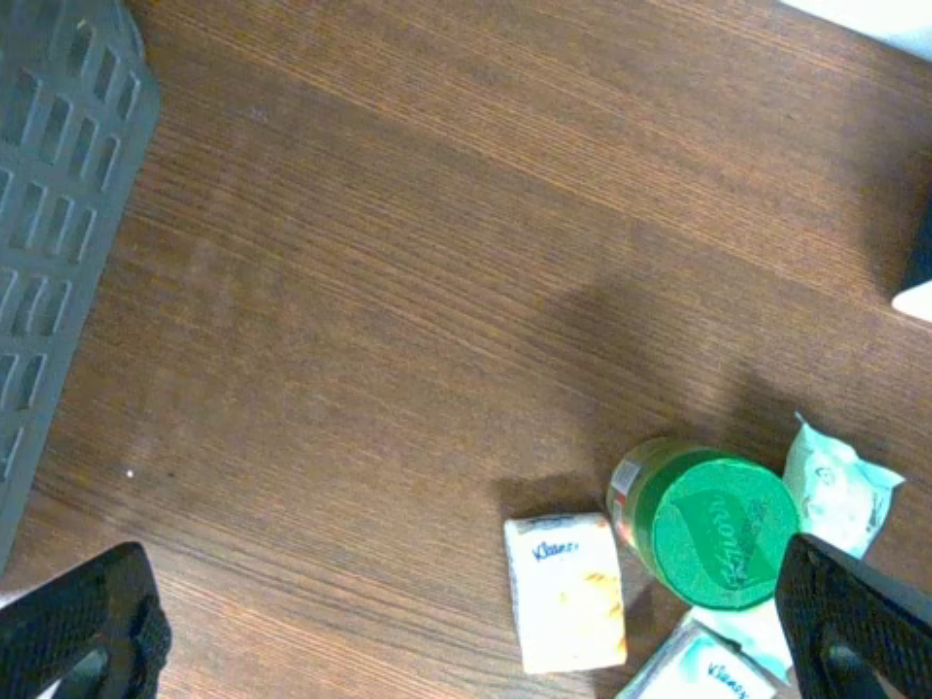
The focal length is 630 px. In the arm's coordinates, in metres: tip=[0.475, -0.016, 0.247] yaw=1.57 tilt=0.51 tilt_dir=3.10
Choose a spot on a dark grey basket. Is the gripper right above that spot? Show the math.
Dark grey basket: at (6, 96)
Going straight down, the gripper lands at: (457, 438)
Error right in the image ≈ -0.165 m
Error up in the image ≈ 0.131 m
Image right, in the arm's axes = (cos(yaw), sin(yaw)) = (cos(1.57), sin(1.57)) = (0.001, 1.000)
Image up, in the arm's axes = (-sin(yaw), cos(yaw)) = (-1.000, 0.001)
Move = error right · image right + error up · image up = -0.165 · (0.001, 1.000) + 0.131 · (-1.000, 0.001) = (-0.131, -0.165) m
New position = tip + move = (0.475, -0.016) + (-0.131, -0.165) = (0.344, -0.181) m
Length of the move = √((-0.131)² + (-0.165)²) = 0.211 m
Lined up (within 0.02 m)? 0.211 ≥ 0.02, so no
